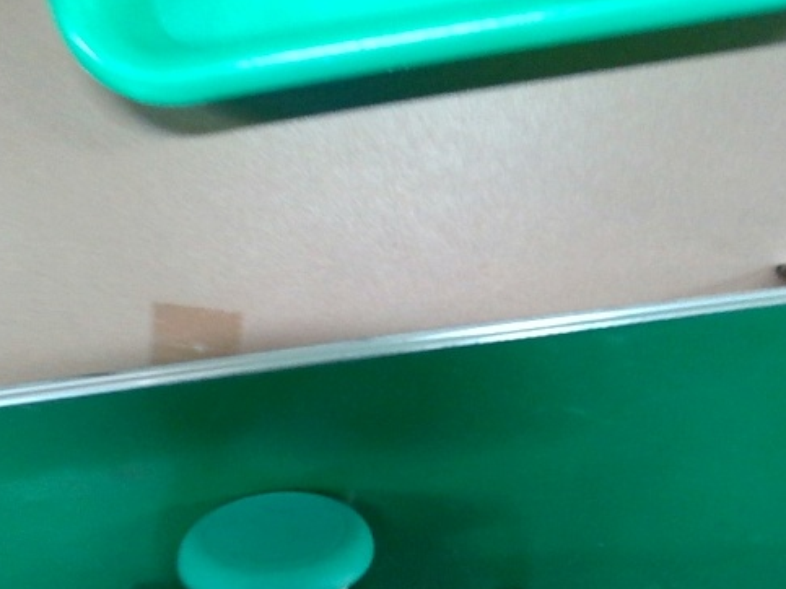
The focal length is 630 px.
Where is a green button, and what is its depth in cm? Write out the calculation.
Pixel: (269, 555)
Opposite edges: (179, 555), (371, 555)
Apparent size = 371 - 179 = 192 px
Actual size ≈ 4.0 cm
Distance from the camera = focal length · actual size / apparent size = 630 · 4.0 / 192 = 13.1 cm
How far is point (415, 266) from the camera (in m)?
0.201
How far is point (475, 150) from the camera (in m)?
0.194
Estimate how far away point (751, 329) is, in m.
0.136
